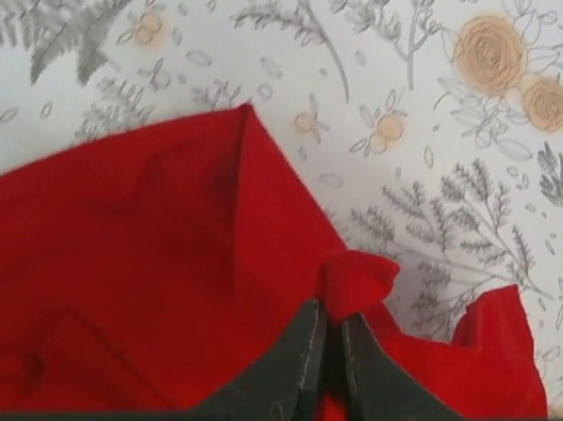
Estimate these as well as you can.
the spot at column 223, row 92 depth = 10.3 inches
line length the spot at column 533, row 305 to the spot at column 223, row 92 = 7.4 inches
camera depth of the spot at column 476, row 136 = 11.1 inches
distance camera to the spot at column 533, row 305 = 11.3 inches
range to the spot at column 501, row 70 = 11.2 inches
